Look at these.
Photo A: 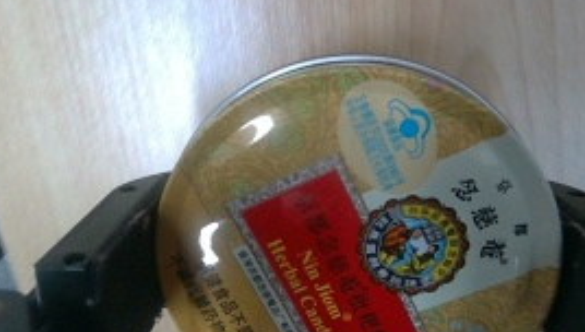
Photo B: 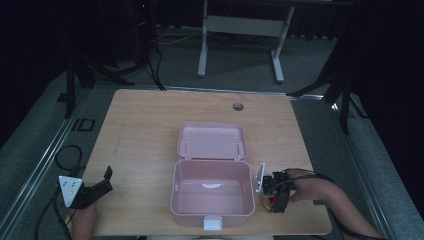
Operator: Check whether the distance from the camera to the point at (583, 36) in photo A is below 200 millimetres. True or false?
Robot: True
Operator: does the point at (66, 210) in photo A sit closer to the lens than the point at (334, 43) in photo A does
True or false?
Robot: False
